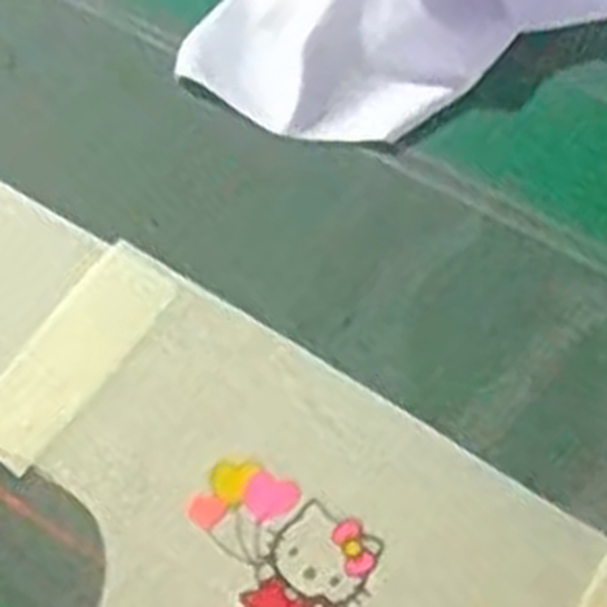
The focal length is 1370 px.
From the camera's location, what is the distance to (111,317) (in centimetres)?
65.1

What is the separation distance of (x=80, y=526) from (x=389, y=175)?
8.60 inches

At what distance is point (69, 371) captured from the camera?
2.100 feet

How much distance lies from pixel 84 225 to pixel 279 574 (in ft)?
0.674

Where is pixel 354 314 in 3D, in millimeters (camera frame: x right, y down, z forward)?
(24, 5, 636)

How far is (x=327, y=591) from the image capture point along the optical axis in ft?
1.878

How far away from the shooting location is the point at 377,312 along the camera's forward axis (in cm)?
63.4

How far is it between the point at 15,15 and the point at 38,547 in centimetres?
30.1

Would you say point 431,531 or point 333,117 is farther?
point 333,117

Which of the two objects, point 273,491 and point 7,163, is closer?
point 273,491

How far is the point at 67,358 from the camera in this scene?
644 millimetres

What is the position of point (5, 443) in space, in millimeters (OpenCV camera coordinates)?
(-131, 61, 624)

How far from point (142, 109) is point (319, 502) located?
0.763 ft

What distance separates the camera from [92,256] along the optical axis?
0.668 meters

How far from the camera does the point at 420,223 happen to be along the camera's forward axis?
0.651 meters

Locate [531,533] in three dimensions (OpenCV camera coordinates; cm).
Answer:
(9.4, 9.5, 56.7)

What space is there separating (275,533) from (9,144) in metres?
0.253

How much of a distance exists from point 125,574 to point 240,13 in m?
0.303

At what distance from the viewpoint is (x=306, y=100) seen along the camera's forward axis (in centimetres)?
67.7

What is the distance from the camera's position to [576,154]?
66.2 centimetres

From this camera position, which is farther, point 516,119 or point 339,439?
point 516,119
